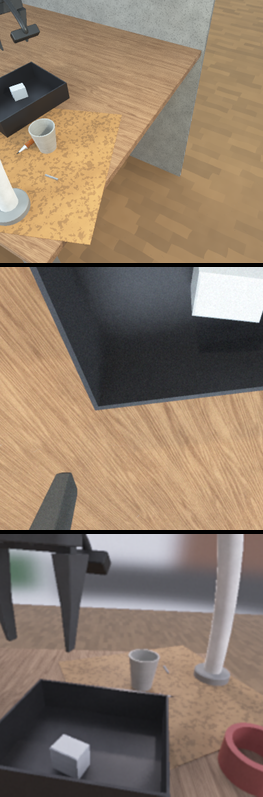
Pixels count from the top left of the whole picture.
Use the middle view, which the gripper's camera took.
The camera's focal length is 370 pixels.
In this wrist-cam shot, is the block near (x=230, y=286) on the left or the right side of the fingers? right
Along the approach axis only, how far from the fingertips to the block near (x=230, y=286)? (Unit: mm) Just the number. 140
